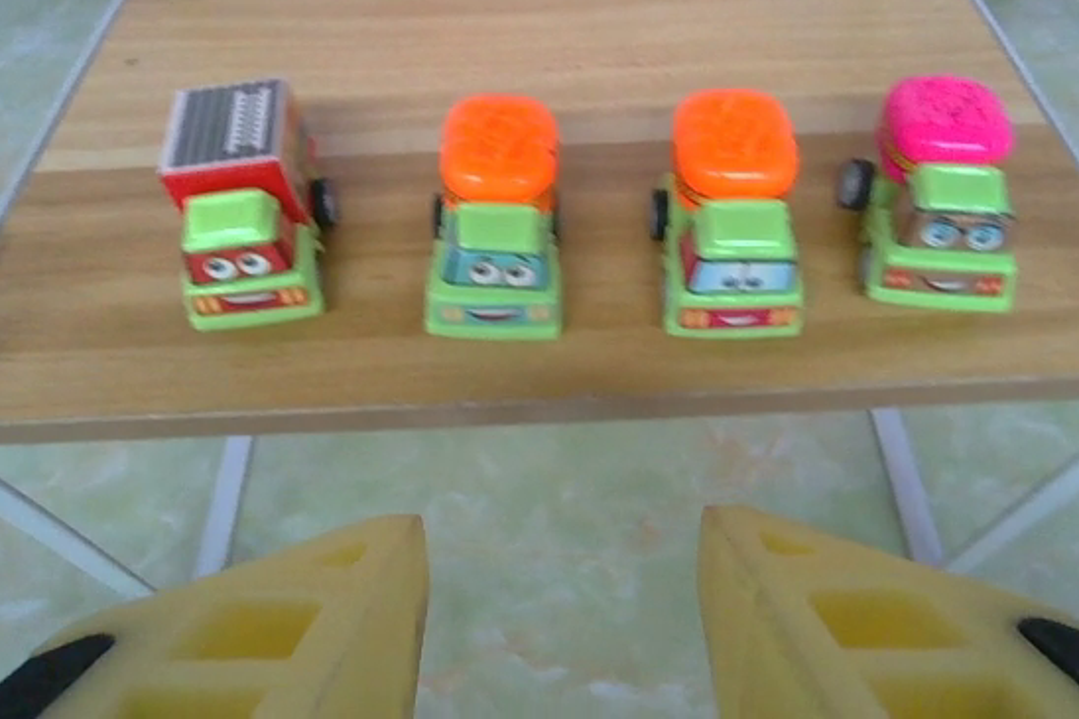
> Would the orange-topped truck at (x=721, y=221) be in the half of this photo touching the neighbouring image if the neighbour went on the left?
no
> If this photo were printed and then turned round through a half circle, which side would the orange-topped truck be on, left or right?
left
